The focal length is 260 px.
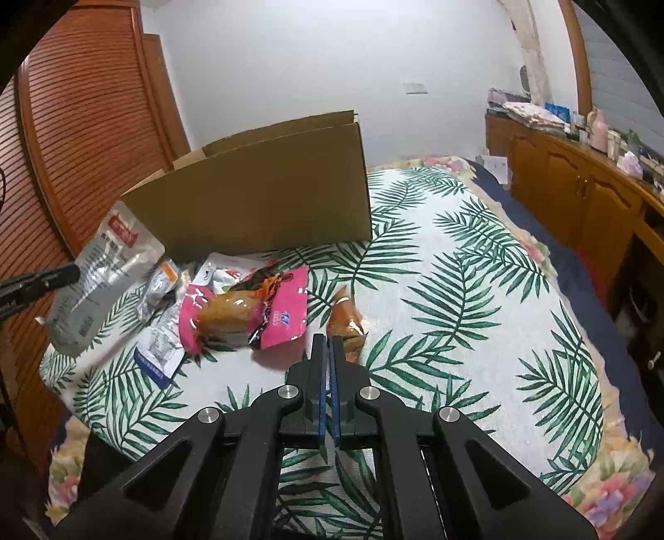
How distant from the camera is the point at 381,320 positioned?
185 millimetres

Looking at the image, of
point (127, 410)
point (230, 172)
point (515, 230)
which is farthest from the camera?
point (515, 230)

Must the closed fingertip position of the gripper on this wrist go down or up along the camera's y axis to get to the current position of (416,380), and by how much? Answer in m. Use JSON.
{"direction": "down", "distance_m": 0.028}

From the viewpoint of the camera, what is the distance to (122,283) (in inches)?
7.64

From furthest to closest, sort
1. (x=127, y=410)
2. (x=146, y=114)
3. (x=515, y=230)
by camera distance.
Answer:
1. (x=146, y=114)
2. (x=515, y=230)
3. (x=127, y=410)

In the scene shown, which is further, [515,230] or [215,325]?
[515,230]

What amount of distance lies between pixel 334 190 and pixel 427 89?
6.528 feet

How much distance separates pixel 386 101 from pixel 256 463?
6.952 feet

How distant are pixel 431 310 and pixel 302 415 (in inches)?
5.53

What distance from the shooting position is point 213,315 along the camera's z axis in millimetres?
176

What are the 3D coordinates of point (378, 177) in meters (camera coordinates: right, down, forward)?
(0.093, -0.171, 0.415)

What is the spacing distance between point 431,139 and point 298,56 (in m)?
1.25

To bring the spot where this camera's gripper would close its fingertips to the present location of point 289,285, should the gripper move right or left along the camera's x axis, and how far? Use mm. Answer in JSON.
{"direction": "left", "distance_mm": 28}

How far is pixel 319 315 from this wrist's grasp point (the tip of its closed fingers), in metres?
0.07

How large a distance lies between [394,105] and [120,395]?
2146mm

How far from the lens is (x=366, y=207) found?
0.24m

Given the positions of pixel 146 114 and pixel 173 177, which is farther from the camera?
pixel 146 114

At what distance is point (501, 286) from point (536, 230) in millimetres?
715

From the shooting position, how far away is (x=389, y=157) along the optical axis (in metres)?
1.89

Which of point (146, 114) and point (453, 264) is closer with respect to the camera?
point (453, 264)

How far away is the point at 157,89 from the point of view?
81.6 cm

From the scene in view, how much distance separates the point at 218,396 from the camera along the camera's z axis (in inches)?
6.09

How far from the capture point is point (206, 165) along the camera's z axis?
0.22 meters

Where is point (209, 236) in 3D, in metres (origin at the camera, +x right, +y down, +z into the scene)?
(-0.137, -0.047, 0.280)

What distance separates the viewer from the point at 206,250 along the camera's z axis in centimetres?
29.6

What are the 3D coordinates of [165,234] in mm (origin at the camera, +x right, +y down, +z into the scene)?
(-206, -53, 283)

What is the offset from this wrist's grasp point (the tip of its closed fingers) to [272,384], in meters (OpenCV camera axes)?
(-0.036, 0.036, 0.029)
